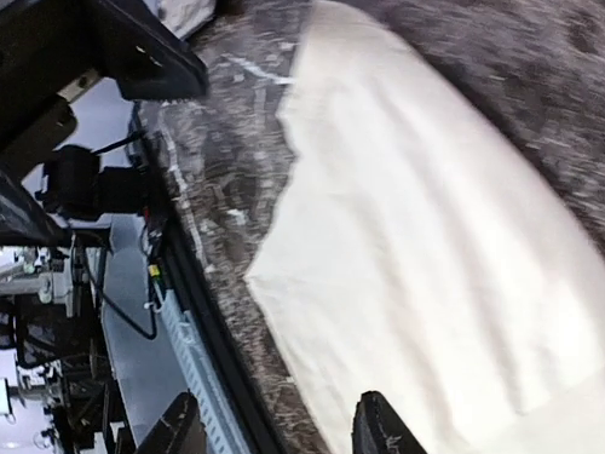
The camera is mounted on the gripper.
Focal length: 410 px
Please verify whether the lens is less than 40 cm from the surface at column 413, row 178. yes
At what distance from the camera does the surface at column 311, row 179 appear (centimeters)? 24.7
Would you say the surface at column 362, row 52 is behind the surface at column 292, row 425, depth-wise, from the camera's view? no
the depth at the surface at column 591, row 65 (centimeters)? 11.8
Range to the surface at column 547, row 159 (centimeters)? 13.5
